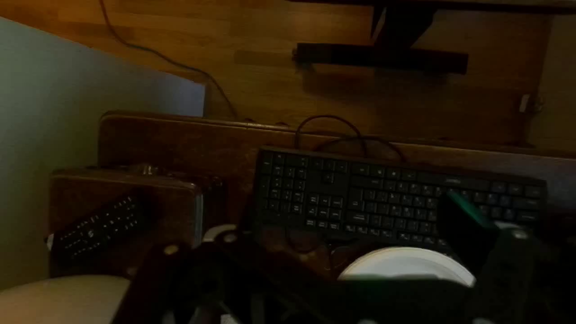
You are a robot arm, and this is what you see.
### How wide is the black remote where the fingers would close on it? Give it in cm. A rough figure will do. Don't use digits.
five centimetres

### Depth of the black remote from the viewer? Give it in cm. A rough figure will do. Don't use digits.
forty-three centimetres

